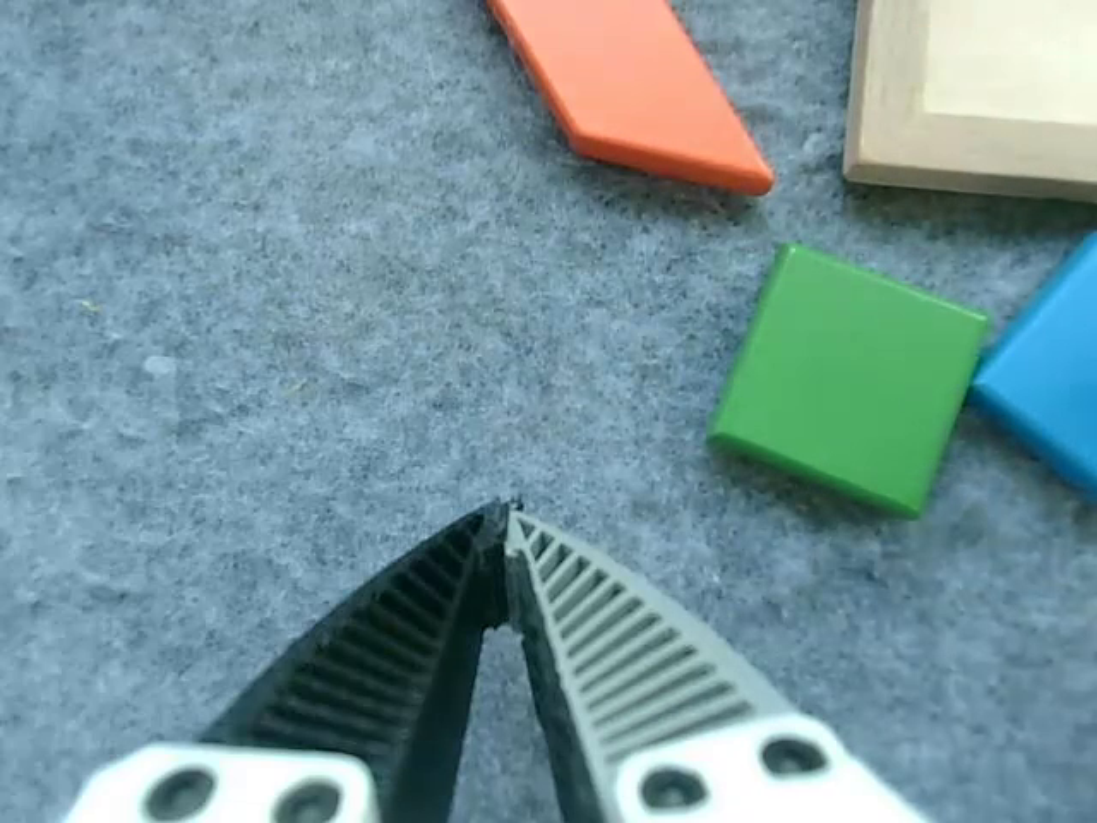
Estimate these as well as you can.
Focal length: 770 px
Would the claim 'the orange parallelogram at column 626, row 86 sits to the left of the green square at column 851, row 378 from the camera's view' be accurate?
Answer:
Yes.
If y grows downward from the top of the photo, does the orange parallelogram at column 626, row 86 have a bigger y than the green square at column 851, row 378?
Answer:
No.
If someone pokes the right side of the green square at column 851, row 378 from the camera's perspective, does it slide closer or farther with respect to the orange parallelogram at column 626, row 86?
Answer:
Closer.
